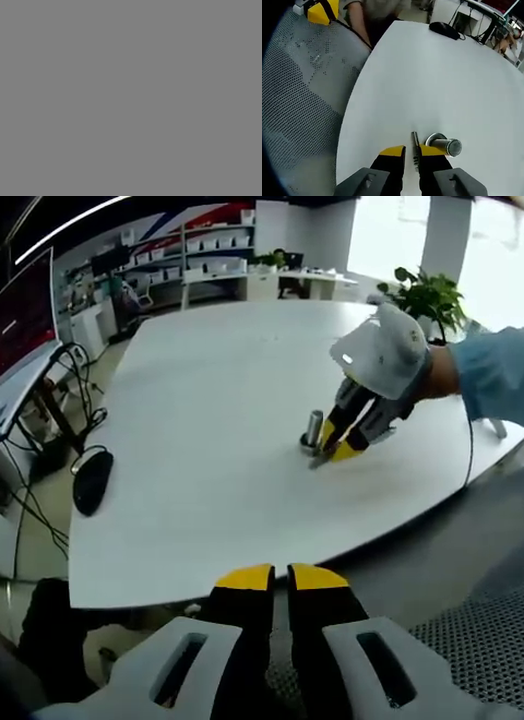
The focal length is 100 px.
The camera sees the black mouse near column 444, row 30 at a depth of 0.244 m.
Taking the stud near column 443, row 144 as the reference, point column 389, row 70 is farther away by 0.115 m.
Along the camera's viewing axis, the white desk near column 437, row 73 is 0.190 m out.
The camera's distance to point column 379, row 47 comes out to 0.236 m.
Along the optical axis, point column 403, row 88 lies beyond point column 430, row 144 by 0.058 m.
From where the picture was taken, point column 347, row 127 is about 0.159 m away.
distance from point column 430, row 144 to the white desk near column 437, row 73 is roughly 0.142 m
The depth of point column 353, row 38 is 0.184 m.
